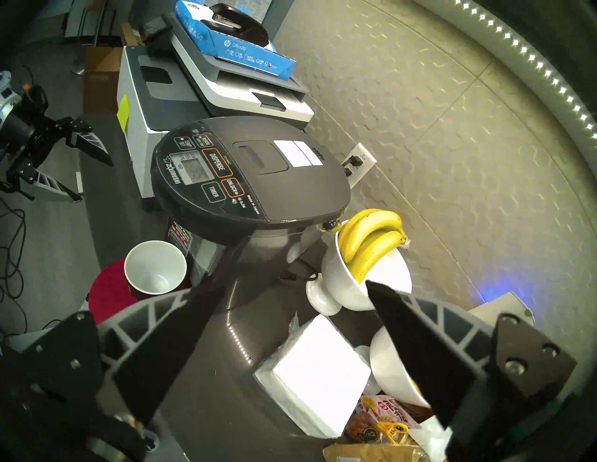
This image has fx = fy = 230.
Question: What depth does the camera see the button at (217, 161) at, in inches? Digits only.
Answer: 9.5

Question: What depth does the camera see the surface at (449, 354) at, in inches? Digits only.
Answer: 2.3

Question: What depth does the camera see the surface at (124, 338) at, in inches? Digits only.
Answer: 2.4

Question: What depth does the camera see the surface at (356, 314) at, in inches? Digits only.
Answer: 23.9

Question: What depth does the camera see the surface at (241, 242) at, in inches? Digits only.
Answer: 9.5

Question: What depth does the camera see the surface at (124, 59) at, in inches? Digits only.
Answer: 18.5

